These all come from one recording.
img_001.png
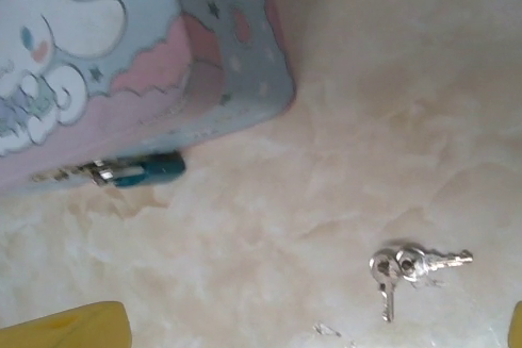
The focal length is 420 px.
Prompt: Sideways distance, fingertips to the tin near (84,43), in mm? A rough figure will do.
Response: Left 77 mm

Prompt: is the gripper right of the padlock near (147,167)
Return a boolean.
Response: True

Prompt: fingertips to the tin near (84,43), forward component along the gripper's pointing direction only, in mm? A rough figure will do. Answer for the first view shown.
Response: 73 mm

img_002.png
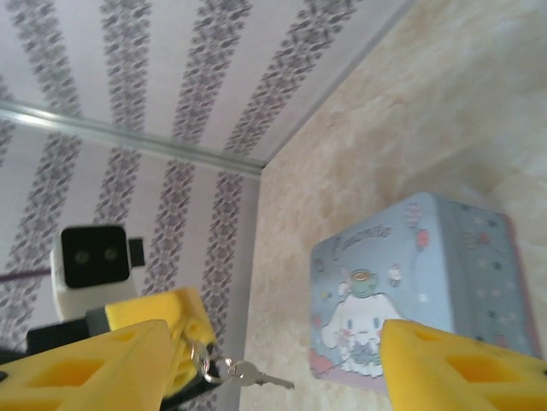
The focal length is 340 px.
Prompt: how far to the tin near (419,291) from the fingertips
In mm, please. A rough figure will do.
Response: 152 mm

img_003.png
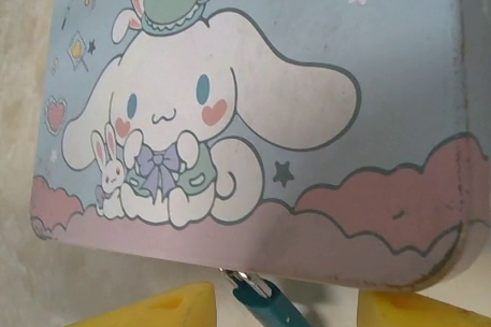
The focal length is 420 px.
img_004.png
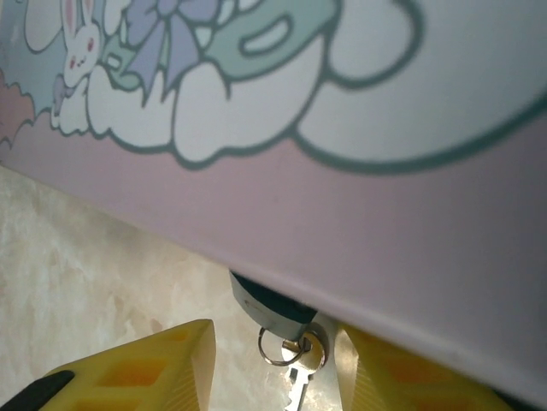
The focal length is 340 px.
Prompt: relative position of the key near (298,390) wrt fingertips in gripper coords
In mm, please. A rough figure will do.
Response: Right 7 mm, down 28 mm and forward 3 mm

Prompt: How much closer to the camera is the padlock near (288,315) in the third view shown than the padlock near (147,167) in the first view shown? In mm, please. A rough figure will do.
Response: 50 mm

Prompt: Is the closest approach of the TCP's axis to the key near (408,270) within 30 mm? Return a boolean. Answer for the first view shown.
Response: False

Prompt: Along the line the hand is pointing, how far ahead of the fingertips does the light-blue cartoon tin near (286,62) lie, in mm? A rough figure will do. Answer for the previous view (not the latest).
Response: 24 mm

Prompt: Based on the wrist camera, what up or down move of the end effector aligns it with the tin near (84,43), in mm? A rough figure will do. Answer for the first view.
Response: Up 49 mm

